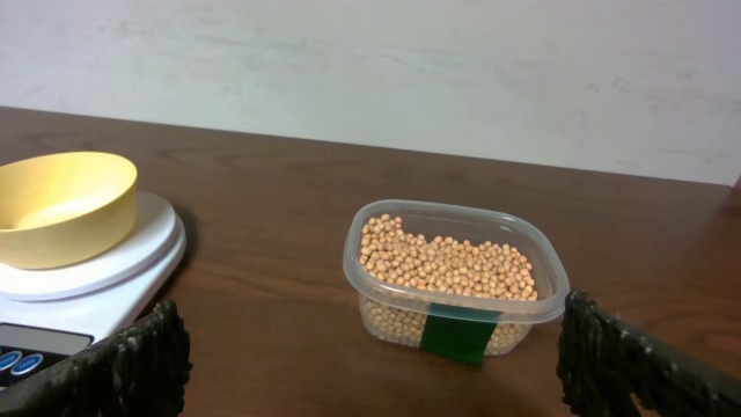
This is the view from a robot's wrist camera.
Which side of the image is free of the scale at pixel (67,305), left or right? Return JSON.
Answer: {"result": "right"}
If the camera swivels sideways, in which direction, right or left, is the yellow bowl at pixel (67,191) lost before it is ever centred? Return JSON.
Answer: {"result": "right"}
